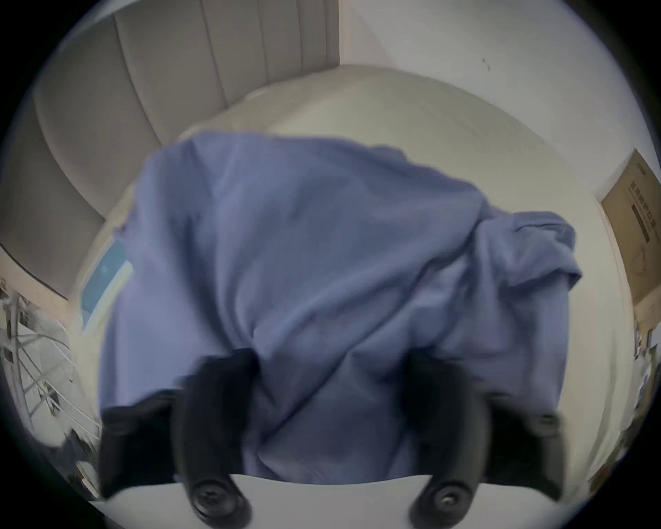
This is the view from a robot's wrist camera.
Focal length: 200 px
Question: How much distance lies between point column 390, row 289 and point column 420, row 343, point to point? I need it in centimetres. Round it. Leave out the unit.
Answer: 5

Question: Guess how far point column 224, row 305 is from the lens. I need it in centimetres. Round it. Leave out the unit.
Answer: 14

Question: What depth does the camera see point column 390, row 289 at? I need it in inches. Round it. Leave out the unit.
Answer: 5

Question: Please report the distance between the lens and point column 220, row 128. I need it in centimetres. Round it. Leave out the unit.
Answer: 21

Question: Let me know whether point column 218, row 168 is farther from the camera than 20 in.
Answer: no

